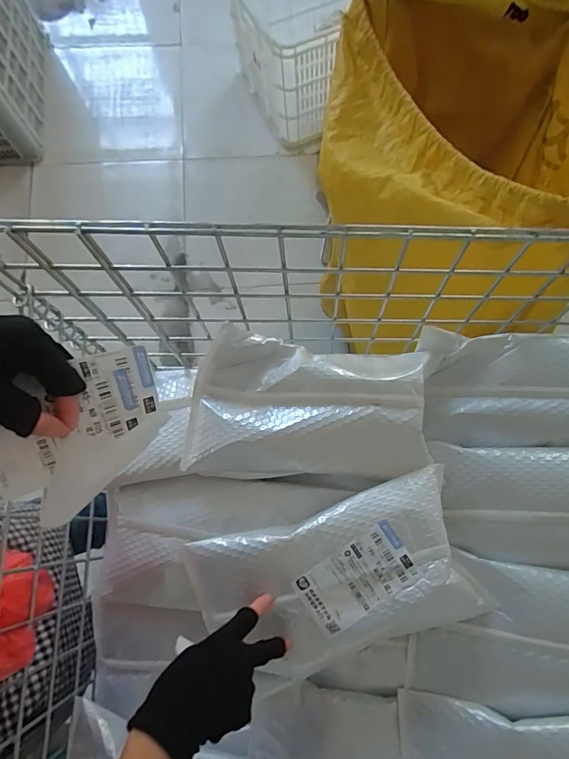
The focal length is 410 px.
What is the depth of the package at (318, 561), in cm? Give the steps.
Edge pixels: (206, 625), (450, 544)
Real size: about 29.9 cm
Size in the image = sqrt((450 - 206)^2 + (625 - 544)^2) = 257 px
Depth = focal length * real size / size in the image = 410 * 29.9 / 257 = 47.7 cm
